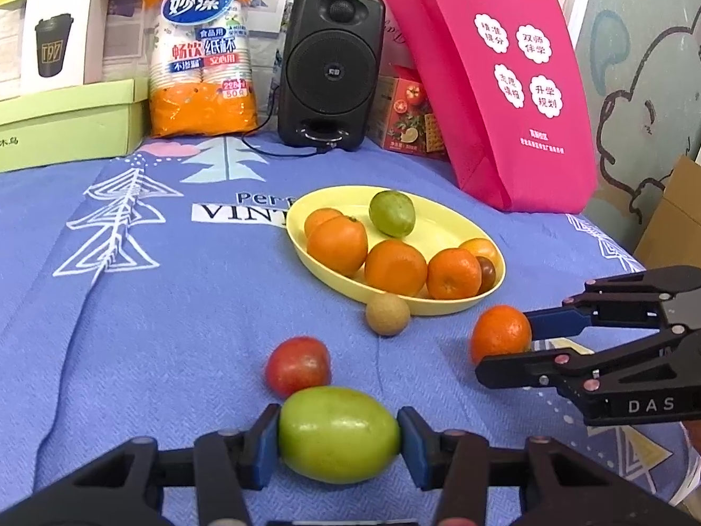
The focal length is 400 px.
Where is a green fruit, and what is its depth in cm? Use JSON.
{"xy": [336, 433], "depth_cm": 13.2}
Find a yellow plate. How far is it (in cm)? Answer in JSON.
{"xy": [438, 229], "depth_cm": 37.4}
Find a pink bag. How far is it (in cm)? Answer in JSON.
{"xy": [491, 46], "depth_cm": 44.7}
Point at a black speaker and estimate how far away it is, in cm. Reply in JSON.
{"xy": [336, 27], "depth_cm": 39.7}
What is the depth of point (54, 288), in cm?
20.4
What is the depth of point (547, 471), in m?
0.077
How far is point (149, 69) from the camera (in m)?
0.402
